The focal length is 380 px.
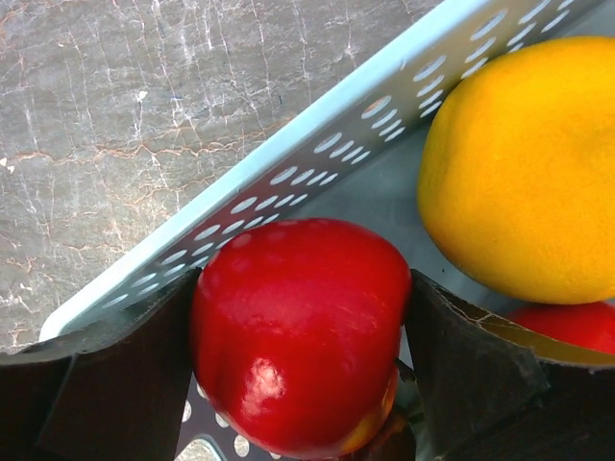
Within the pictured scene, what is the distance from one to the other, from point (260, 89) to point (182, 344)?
11.6cm

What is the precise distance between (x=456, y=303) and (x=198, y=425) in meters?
0.115

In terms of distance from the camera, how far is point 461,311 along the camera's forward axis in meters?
0.100

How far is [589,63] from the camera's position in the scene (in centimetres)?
9.1

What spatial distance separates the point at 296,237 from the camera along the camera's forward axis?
0.372ft

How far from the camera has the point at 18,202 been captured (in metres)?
0.229

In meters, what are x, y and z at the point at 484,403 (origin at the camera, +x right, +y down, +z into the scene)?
(0.039, 0.038, 0.082)

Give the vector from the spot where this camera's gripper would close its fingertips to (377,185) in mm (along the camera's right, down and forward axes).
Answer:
(32, -37, 13)

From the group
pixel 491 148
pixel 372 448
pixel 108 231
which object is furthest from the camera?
pixel 108 231

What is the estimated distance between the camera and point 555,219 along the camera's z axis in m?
0.093

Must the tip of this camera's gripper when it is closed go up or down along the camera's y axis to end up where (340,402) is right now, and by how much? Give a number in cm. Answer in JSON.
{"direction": "down", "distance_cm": 2.9}

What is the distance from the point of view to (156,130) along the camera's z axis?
0.193m

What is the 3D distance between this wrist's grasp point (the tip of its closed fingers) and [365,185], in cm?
4.8

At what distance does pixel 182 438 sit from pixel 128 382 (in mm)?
80

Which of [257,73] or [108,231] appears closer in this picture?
[257,73]

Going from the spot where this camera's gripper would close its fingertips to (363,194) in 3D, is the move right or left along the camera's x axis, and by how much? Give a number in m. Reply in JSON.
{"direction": "right", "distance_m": 0.027}

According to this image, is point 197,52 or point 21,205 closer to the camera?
point 197,52

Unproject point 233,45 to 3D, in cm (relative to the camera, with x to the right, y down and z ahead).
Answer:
(-3.4, -8.7, 17.4)

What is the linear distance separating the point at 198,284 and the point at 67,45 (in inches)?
6.75

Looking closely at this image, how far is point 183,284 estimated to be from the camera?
0.409ft

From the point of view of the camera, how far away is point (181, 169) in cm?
19.2

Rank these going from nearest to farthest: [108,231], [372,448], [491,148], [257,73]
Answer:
[491,148] < [372,448] < [257,73] < [108,231]

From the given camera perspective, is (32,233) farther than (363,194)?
Yes

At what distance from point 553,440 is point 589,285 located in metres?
0.052

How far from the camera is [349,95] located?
83mm

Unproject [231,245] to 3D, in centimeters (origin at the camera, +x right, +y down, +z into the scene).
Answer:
(-2.4, 0.4, 11.8)

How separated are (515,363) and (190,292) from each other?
0.324ft
